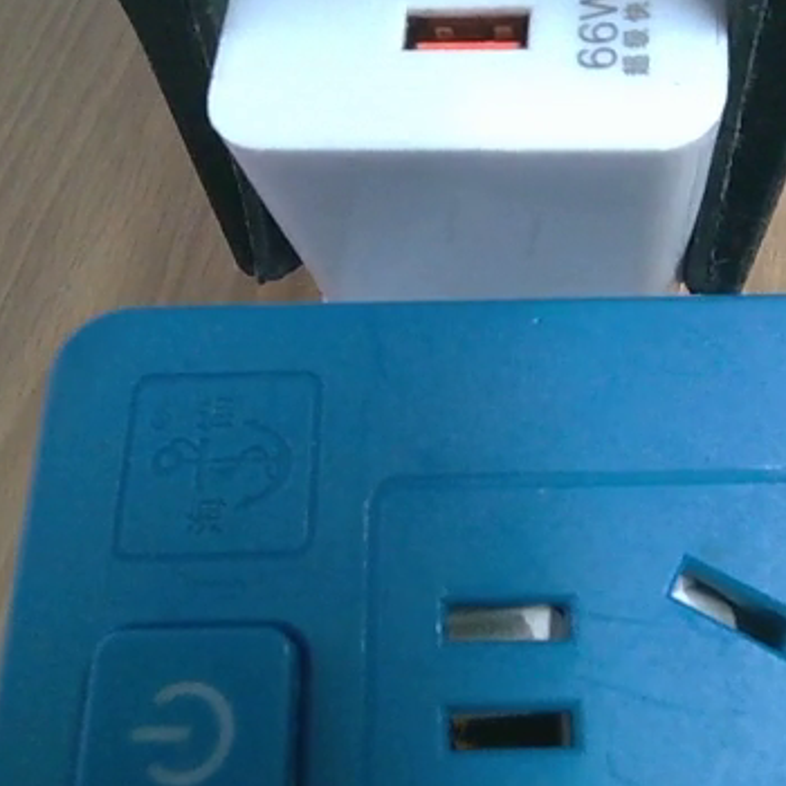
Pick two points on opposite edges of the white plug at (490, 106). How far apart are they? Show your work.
True size: about 4.9 cm
Opposite edges: (209, 112), (724, 102)
Size in pixels = sqrt((724 - 209)^2 + (112 - 102)^2) = 515 px
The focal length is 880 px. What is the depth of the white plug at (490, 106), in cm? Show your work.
Distance from the camera = focal length * true size / size in pixels = 880 * 4.9 / 515 = 8.4 cm
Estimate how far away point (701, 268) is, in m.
0.103
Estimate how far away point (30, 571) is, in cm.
5.5
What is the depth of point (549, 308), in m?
0.062
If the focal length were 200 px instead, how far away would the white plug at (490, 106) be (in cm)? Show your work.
Distance from the camera = focal length * true size / size in pixels = 200 * 4.9 / 515 = 1.9 cm
